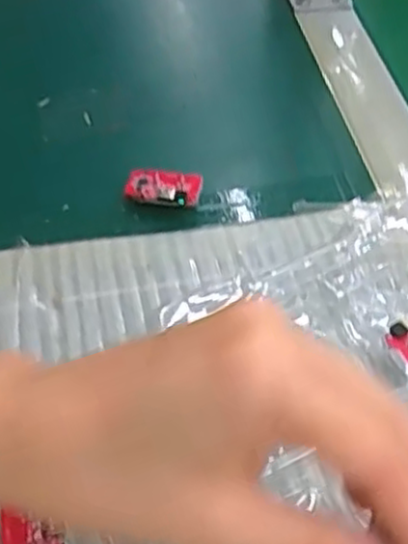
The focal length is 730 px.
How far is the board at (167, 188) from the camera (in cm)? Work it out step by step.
Edge pixels: (125, 183), (201, 191)
Actual span: about 3.8 cm
Span in the image = sqrt((201 - 125)^2 + (191 - 183)^2) = 76 px
Distance from the camera = focal length * actual span / span in the image = 730 * 3.8 / 76 = 36.5 cm
